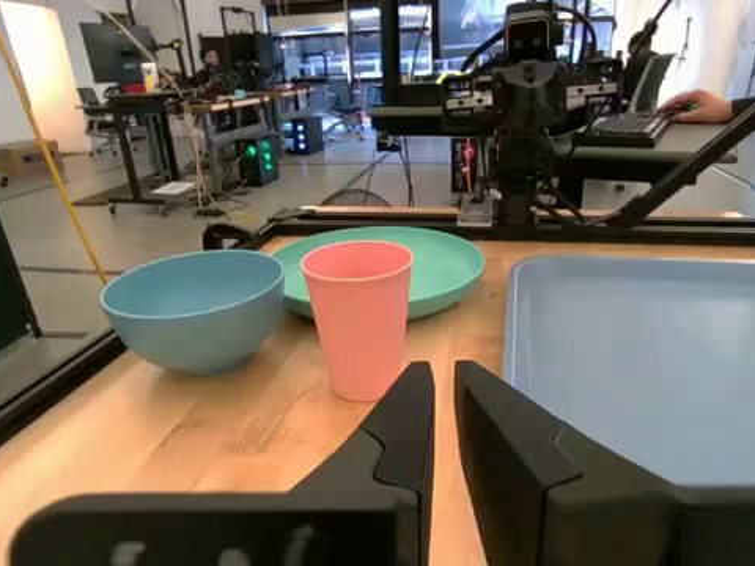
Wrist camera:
[request] Which is closest to the pincers, the bowl at (208, 327) or the cup at (348, 301)?
[reply] the cup
